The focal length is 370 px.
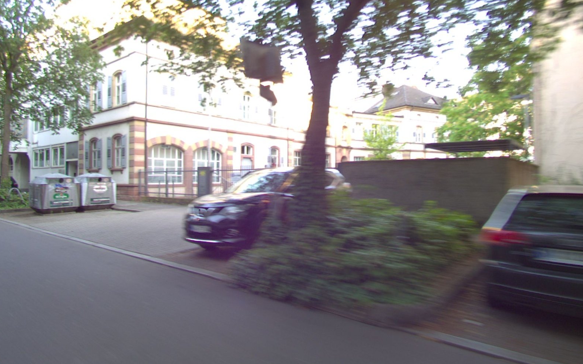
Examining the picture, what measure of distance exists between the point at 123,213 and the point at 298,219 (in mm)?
11448

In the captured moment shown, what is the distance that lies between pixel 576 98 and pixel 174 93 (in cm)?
1944

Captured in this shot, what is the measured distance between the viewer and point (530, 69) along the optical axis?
8.55 m

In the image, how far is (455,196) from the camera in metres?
9.97

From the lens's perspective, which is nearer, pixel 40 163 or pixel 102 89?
pixel 102 89

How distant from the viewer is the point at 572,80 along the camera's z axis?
49.8ft

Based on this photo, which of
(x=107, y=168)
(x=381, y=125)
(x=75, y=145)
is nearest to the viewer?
(x=107, y=168)

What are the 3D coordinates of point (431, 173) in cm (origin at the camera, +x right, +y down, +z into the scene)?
(381, -25, 1032)

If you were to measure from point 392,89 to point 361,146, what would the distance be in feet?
99.1

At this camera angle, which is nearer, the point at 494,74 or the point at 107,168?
the point at 494,74

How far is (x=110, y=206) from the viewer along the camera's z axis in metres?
16.1

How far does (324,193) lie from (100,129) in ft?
68.6

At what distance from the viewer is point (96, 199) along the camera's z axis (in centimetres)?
1554

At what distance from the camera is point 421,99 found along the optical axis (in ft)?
156

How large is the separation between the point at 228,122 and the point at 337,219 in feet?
67.1

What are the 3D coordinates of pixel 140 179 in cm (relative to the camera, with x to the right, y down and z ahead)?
(-820, -14, 1952)

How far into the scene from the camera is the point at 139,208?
16.3 m

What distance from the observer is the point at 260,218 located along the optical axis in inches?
253

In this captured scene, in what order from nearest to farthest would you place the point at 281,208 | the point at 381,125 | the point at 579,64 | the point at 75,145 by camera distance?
the point at 281,208
the point at 579,64
the point at 75,145
the point at 381,125

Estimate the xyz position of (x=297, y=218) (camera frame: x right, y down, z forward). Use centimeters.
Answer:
(9, 60, 630)

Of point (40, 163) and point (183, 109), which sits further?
point (40, 163)

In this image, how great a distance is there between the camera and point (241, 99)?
85.0 feet

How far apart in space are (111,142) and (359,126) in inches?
1069
